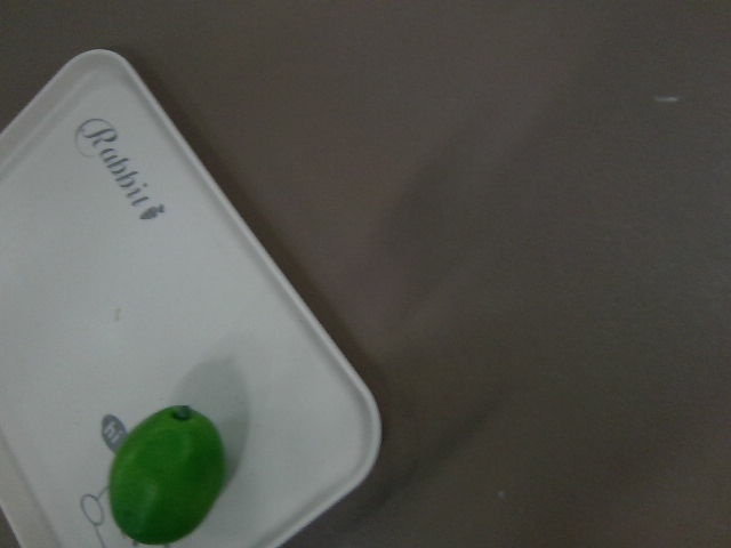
(1) pixel 450,466 or pixel 176,123 nearer to camera
Solution: pixel 450,466
(2) Depth check: which is nearer the camera, pixel 544,464 or pixel 38,175?
Solution: pixel 544,464
(3) Say the depth of pixel 450,356. A rough figure will do. Spell it out.
Solution: twenty-six centimetres
(4) Give me the depth of pixel 599,376. A rough figure will do. Spell it out.
Solution: twenty-four centimetres
(5) Depth of pixel 493,35 from the viewer? A rough figure will do. Spell it out.
Solution: twenty-seven centimetres
